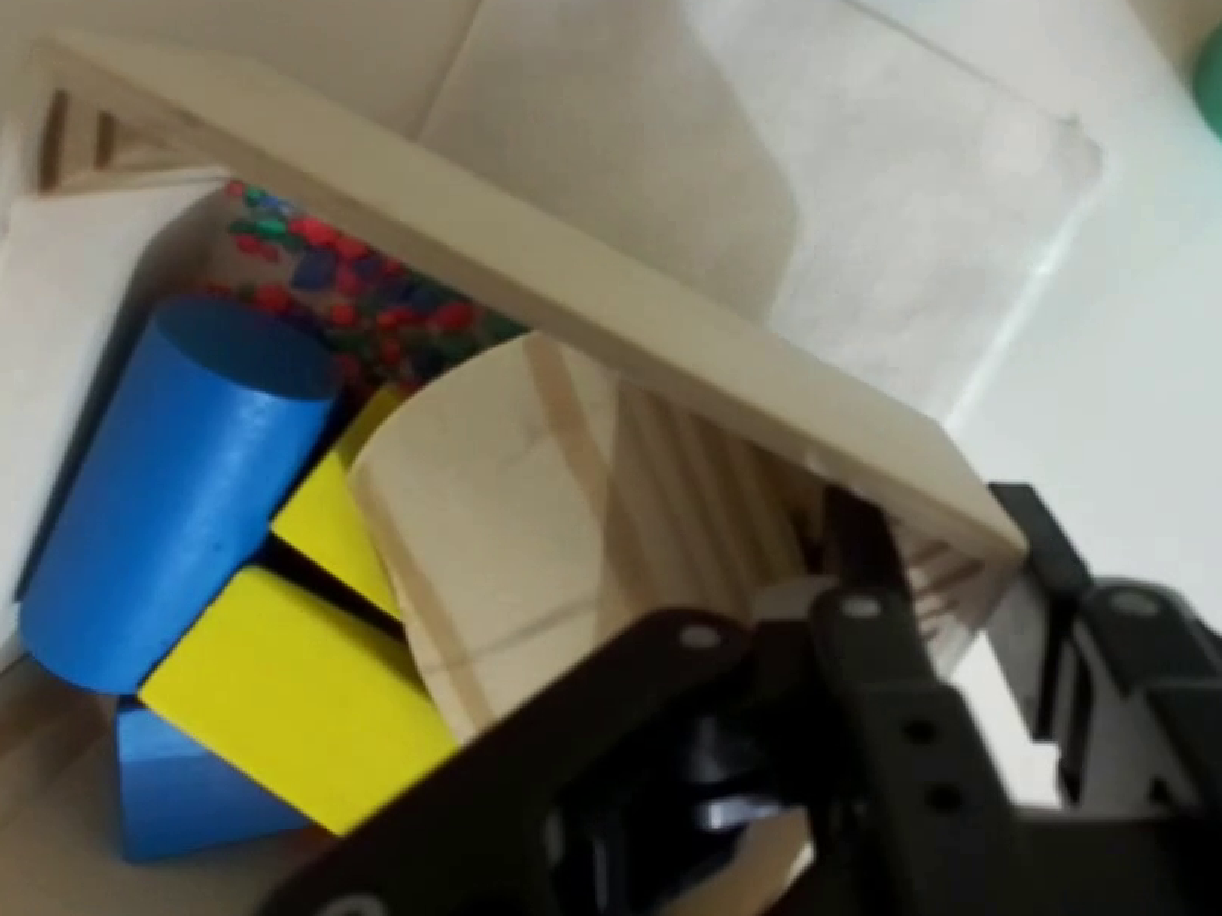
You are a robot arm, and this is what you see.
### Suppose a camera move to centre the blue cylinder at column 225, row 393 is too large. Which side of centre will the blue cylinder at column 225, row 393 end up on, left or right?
right

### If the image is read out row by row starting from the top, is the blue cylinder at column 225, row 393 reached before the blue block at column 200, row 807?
yes

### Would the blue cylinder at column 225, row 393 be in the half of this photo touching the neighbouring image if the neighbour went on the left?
yes

